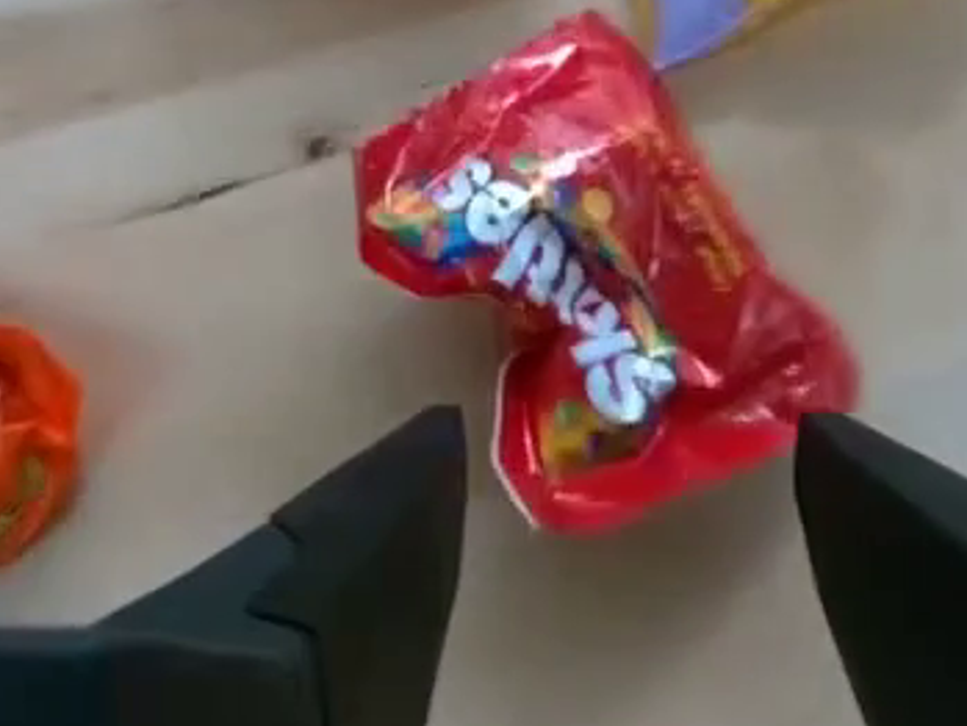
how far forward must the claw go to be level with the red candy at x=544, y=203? Something like 1.3 inches.
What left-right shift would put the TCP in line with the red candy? 0.5 inches to the left, roughly.
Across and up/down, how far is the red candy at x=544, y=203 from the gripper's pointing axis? Move the gripper 0.5 inches to the left and 0.9 inches up.
